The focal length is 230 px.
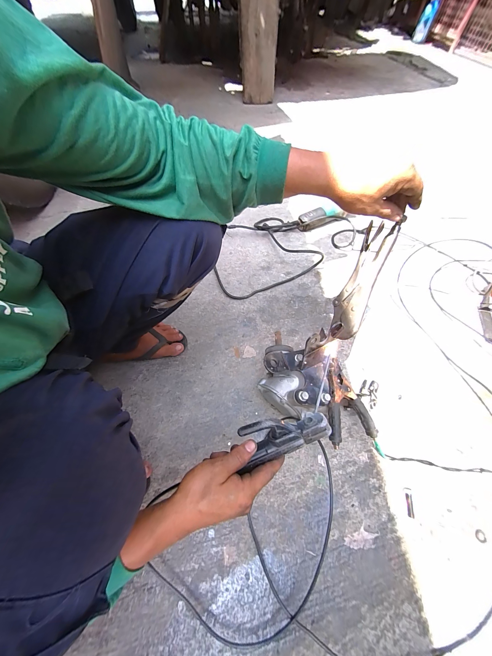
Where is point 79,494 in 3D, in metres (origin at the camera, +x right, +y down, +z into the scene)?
(-0.100, 0.100, 0.139)

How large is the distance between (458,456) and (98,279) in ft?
2.532

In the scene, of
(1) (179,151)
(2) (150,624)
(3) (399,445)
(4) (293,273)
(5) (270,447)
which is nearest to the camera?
(1) (179,151)

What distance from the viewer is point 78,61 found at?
0.189 meters

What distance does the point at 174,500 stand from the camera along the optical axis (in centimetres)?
26.8

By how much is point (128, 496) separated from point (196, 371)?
426mm

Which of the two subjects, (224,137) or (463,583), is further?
(463,583)

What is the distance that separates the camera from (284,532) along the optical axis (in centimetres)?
42.8

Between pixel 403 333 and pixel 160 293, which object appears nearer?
pixel 160 293

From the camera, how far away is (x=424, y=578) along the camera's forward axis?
40.3 centimetres

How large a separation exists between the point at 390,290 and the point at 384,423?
0.434 meters

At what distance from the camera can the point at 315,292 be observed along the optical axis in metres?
0.747

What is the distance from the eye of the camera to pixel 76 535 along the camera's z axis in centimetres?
13.6

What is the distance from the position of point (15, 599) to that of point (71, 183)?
1.073ft

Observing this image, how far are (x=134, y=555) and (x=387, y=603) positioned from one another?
0.441 m

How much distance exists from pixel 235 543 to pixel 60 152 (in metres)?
0.602

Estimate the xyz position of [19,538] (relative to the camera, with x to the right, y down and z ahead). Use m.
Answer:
(-0.120, 0.112, 0.123)

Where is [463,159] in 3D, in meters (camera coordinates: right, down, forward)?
(1.092, -0.845, 1.166)

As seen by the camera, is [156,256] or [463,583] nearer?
[156,256]

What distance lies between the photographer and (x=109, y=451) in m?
0.160

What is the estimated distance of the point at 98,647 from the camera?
35.3cm

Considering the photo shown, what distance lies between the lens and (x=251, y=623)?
36.9 cm

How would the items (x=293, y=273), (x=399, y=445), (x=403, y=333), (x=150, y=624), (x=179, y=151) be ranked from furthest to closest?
1. (x=293, y=273)
2. (x=403, y=333)
3. (x=399, y=445)
4. (x=150, y=624)
5. (x=179, y=151)
